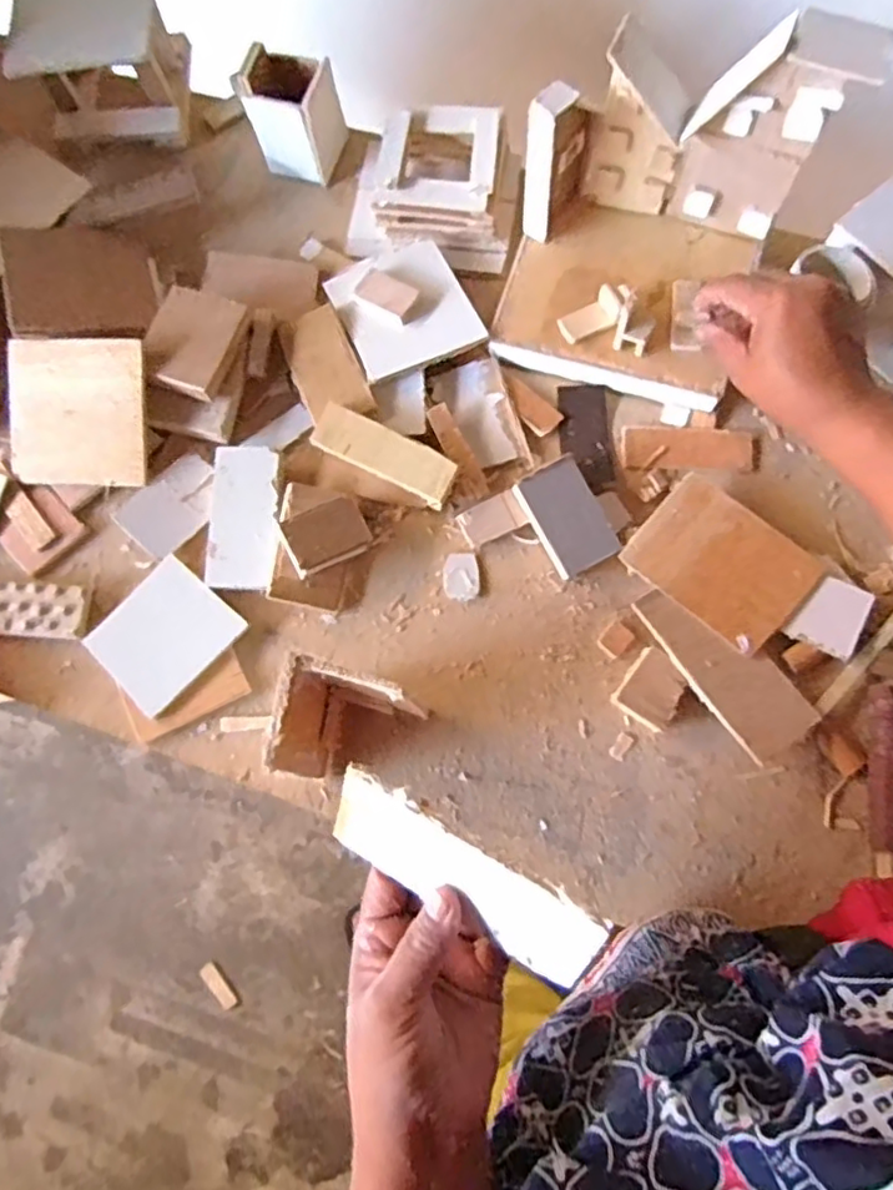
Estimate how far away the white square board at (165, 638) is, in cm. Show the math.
Edges: (116, 685), (212, 590)
Actual size ≈ 9.2 cm
Apparent size = √((212 − 116)² + (685 − 590)²) = 135 px
Focal length ≈ 720 px
Distance = focal length × actual size ÷ apparent size = 720 × 9.2 ÷ 135 = 49.1 cm
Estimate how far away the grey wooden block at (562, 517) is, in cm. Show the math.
Edges: (539, 469), (596, 566)
Actual size ≈ 7.8 cm
Apparent size = √((596 − 539)² + (566 − 469)²) = 113 px
Distance = focal length × actual size ÷ apparent size = 720 × 7.8 ÷ 113 = 49.7 cm
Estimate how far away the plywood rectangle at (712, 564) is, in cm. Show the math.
Edges: (654, 511), (794, 615)
Actual size ≈ 12.0 cm
Apparent size = √((794 − 654)² + (615 − 511)²) = 174 px
Distance = focal length × actual size ÷ apparent size = 720 × 12.0 ÷ 174 = 49.7 cm
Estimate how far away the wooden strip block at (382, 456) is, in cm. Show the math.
Edges: (317, 420), (451, 489)
Actual size ≈ 10.7 cm
Apparent size = √((451 − 317)² + (489 − 420)²) = 151 px
Distance = focal length × actual size ÷ apparent size = 720 × 10.7 ÷ 151 = 51.0 cm
